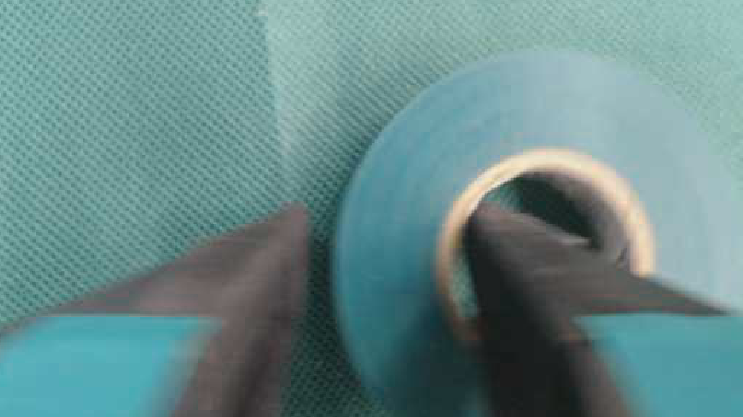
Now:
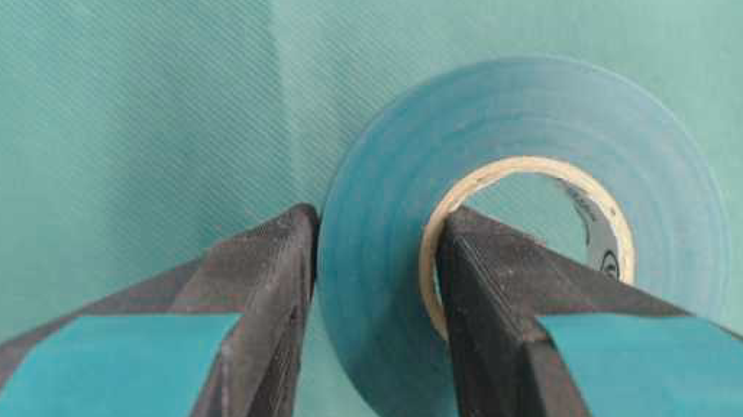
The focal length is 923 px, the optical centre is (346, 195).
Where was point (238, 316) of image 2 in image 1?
on the gripper
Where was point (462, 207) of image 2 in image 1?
moved
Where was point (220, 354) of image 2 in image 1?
on the gripper
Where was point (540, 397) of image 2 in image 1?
on the gripper
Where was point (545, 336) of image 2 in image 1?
on the gripper
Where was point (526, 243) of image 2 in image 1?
on the gripper
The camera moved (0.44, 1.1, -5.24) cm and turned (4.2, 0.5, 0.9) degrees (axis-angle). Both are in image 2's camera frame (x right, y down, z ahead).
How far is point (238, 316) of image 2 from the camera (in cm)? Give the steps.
Same point in image 1: it moves with the camera, so can't triangulate
Estimated depth ≈ 10.7 cm
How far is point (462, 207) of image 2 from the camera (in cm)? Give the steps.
Same point in image 1: it moved, so can't triangulate
Estimated depth ≈ 15.8 cm
